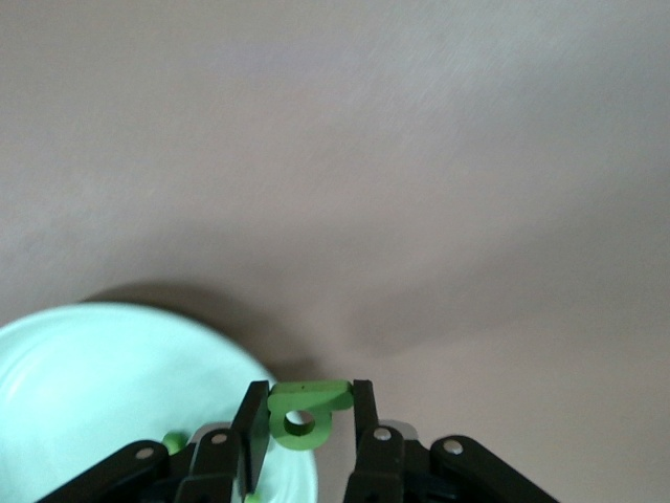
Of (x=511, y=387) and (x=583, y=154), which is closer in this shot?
(x=583, y=154)

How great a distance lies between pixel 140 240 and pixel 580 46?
24.0cm

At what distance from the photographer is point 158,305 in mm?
219

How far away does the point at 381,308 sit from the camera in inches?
8.68

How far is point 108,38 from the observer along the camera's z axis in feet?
0.630

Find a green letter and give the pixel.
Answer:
(304, 412)

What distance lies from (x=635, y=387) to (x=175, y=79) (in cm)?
30.1

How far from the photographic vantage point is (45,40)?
19.2cm

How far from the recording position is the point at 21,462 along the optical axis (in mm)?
227

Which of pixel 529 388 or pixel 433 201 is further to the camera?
pixel 529 388

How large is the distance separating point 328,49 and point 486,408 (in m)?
0.212

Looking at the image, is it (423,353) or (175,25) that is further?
(423,353)

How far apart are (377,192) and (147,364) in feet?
0.499

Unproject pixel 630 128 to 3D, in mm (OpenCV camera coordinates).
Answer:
(147, -63, 201)

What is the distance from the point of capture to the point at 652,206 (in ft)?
0.687

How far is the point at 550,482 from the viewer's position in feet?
0.796

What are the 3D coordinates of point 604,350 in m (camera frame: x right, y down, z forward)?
(0.151, 0.055, 0.226)

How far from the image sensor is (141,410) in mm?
222
